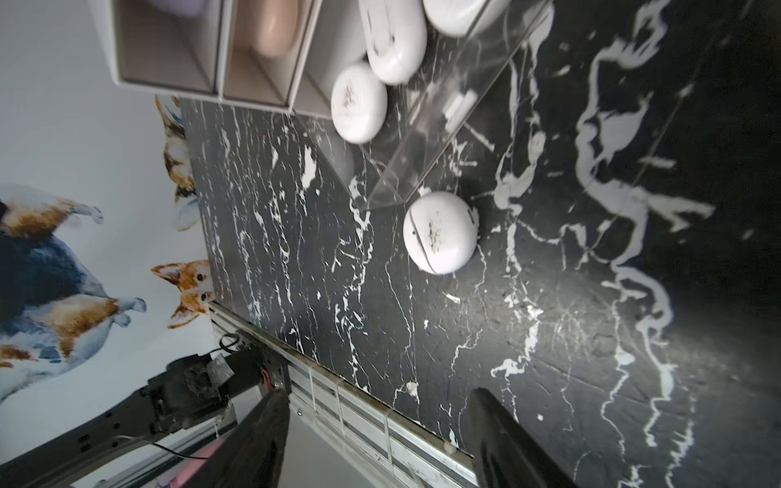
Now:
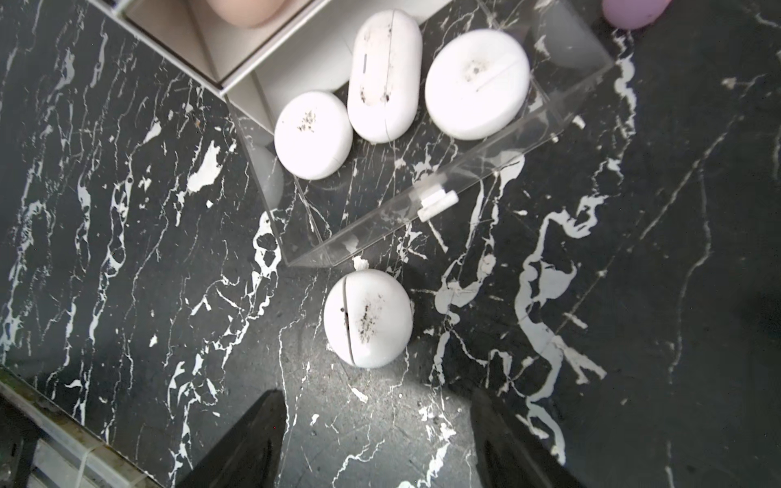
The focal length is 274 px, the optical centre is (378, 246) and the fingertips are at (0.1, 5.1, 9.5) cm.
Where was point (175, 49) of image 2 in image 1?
[256, 98]
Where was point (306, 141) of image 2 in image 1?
[352, 112]
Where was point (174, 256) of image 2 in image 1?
[311, 236]
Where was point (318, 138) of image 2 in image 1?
[359, 104]
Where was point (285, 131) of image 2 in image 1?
[336, 113]
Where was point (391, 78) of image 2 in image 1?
[390, 19]
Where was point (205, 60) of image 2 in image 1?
[274, 93]
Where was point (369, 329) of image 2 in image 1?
[436, 241]
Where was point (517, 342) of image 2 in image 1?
[587, 210]
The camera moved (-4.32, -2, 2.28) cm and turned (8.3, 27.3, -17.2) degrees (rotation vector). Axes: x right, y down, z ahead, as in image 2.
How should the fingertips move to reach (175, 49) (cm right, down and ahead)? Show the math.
Match in image 1: (256, 98)
Lens distortion: small, but non-square pixels can throw off triangulation
Estimated depth ≈ 12.1 cm
Right of the camera ≈ -9.0 cm
Down from the camera ≈ -8.2 cm
From the fingertips = (right, down, depth) - fingertips = (-9.0, -8.2, 12.1) - (0.1, 5.1, 9.5) = (-9.1, -13.3, 2.6) cm
Between the fingers? no
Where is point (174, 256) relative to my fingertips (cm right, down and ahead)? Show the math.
Match in image 1: (311, 236)
Lens distortion: small
Corrected for the turn = (311, 236) rotated by (-8.3, -27.3, 17.2) degrees = (144, 230)
Disparity in x = 144 - 174 = -30 px
Pixels from centre = 144 - 378 = -234 px
Depth = (focal length * move right - pixels from centre * move ahead) / disparity = (274 * (-4.32) - (-234) * 2.28) / (-30) = (-1183.68 - (-533.52)) / (-30) = -650.16 / (-30) = 21.7 cm
Right of the camera = (x - centre x) * depth / focal length = (174 - 378) * 21.7 / 274 = -16.2 cm
Down from the camera = (y - centre y) * depth / focal length = (256 - 246) * 21.7 / 274 = 0.8 cm
From the fingertips = (right, down, depth) - fingertips = (-16.2, 0.8, 21.7) - (0.1, 5.1, 9.5) = (-16.3, -4.3, 12.2) cm
Between the fingers? no
